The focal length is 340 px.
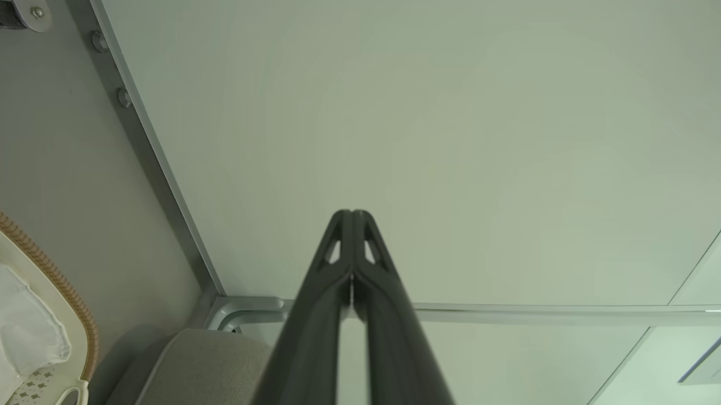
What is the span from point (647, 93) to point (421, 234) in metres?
0.436

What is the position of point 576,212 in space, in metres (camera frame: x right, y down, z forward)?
(0.409, 0.019, 0.651)

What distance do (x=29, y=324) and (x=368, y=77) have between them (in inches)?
22.06

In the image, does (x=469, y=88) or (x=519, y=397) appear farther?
(x=519, y=397)

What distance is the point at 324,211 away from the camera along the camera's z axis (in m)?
0.697

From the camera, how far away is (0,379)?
0.343 m

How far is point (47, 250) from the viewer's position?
18.44 inches

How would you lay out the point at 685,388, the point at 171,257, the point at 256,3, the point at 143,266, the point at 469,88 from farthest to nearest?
1. the point at 685,388
2. the point at 171,257
3. the point at 143,266
4. the point at 469,88
5. the point at 256,3

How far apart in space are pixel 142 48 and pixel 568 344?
1.141 metres

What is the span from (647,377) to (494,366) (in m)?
0.422

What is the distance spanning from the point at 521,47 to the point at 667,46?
0.203 m

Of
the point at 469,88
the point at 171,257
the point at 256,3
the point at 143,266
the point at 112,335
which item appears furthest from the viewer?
the point at 171,257

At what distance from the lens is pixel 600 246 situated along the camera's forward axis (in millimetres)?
692

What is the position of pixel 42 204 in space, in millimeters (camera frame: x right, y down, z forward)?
(-475, 4, 461)

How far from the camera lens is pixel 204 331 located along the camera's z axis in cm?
67.7

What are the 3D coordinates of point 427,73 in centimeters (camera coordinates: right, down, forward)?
(10.5, -20.1, 52.7)

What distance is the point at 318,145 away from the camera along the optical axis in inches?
24.07

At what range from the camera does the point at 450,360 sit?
0.948m

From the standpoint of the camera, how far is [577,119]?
0.547 meters

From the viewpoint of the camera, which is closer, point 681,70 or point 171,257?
point 681,70

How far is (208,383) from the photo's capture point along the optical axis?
0.550m

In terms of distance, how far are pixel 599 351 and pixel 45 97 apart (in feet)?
4.270
